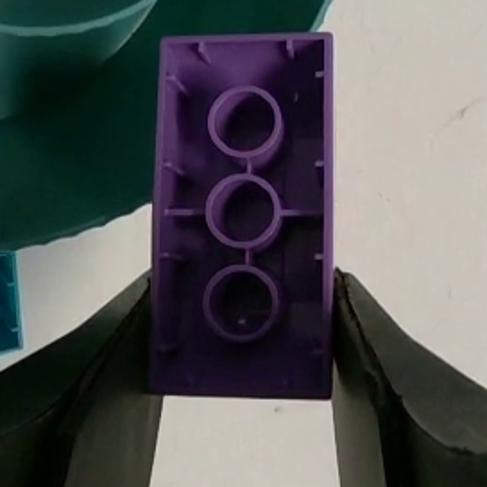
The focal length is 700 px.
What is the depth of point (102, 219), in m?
0.14
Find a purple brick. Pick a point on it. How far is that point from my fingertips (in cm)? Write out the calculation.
Where the fingertips would meet: at (248, 280), depth ≈ 14.9 cm
Purple brick: at (244, 181), depth ≈ 12.2 cm
Ahead = object depth - fingertip depth = 12.2 - 14.9 = -2.7 cm
Right of the fingertips ≈ 0.0 cm
Down from the fingertips ≈ -2.0 cm
Total distance = sqrt(ahead^2 + right^2 + down^2) = sqrt((-2.7)^2 + 0.0^2 + (-2.0)^2) = 3.4 cm
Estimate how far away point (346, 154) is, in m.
0.30
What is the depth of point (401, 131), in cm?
31.5
